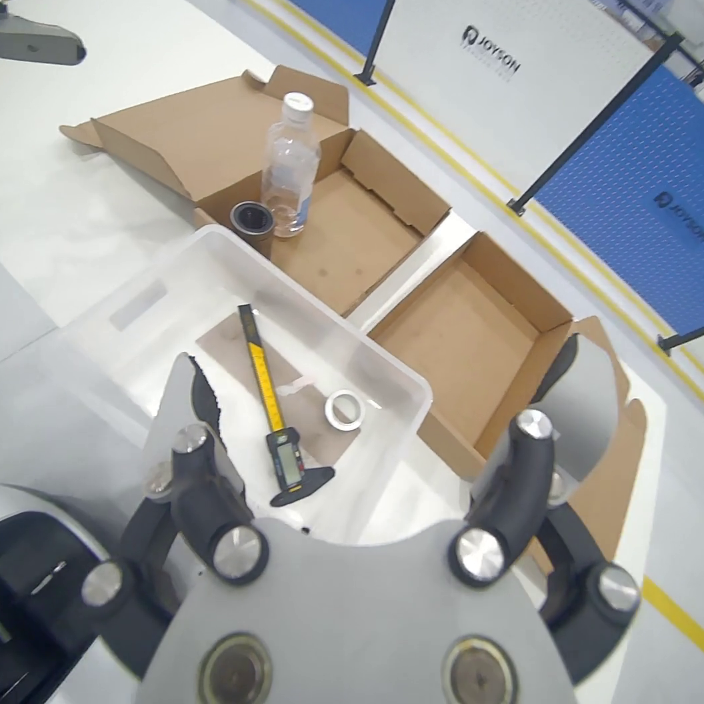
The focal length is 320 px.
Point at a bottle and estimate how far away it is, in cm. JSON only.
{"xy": [293, 160], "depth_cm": 35.3}
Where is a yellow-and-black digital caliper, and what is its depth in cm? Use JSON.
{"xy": [299, 483], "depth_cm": 33.0}
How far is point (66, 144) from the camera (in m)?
0.411
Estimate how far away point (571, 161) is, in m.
1.904
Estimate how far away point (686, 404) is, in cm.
190.0
